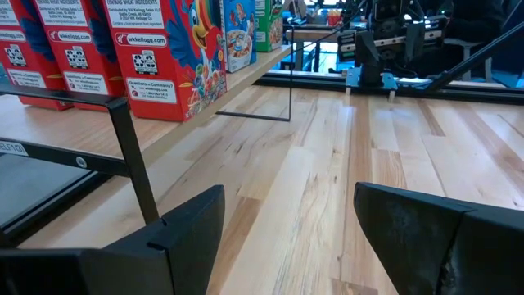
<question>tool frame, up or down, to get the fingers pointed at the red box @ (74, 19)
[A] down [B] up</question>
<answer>[B]</answer>
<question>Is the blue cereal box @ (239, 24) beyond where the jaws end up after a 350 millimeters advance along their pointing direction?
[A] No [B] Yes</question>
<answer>[A]</answer>
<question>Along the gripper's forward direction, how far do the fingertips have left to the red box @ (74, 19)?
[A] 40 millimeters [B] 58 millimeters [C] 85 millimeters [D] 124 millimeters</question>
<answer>[C]</answer>
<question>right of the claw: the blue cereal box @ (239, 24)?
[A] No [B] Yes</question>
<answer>[A]</answer>
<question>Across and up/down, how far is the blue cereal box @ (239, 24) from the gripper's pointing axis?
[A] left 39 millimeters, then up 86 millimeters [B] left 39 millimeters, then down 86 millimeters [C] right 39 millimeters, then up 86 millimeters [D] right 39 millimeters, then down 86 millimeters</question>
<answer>[A]</answer>
